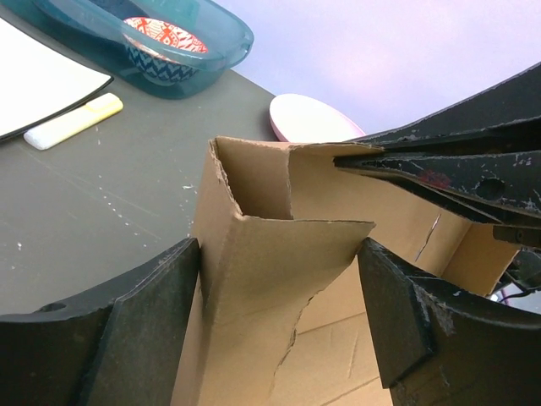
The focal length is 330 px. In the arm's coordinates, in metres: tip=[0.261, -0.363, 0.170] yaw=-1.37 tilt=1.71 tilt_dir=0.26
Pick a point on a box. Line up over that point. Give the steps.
Box: at (279, 334)
Spot straight below the gripper: (196, 372)
Offset right in the image ≈ 0.016 m
Offset up in the image ≈ -0.023 m, after correcting for the viewing angle (in raw pixels, the point is above the landing spot)
Image right, in the arm's axes = (cos(yaw), sin(yaw)) = (cos(-1.37), sin(-1.37)) = (0.199, -0.980)
Image up, in the arm's axes = (-sin(yaw), cos(yaw)) = (0.980, 0.199)
Move = offset right * image right + offset up * image up = 0.016 * (0.199, -0.980) + (-0.023) * (0.980, 0.199) = (-0.019, -0.020) m
Goal = tip + move = (0.261, -0.363) + (-0.019, -0.020) = (0.242, -0.383) m
Distance to move = sqrt((-0.019)^2 + (-0.020)^2) = 0.028 m
Lined up already (within 0.02 m)? 0.028 >= 0.02, so no
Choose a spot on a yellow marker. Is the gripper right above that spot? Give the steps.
Yellow marker: at (62, 127)
Spot straight below the gripper: (196, 372)
Offset right in the image ≈ -0.186 m
Offset up in the image ≈ 0.199 m
Image right, in the arm's axes = (cos(yaw), sin(yaw)) = (cos(-1.37), sin(-1.37)) = (0.199, -0.980)
Image up, in the arm's axes = (-sin(yaw), cos(yaw)) = (0.980, 0.199)
Move = offset right * image right + offset up * image up = -0.186 * (0.199, -0.980) + 0.199 * (0.980, 0.199) = (0.158, 0.222) m
Goal = tip + move = (0.261, -0.363) + (0.158, 0.222) = (0.419, -0.141) m
Distance to move = sqrt(0.158^2 + 0.222^2) = 0.272 m
Lined up (within 0.02 m)? 0.272 >= 0.02, so no
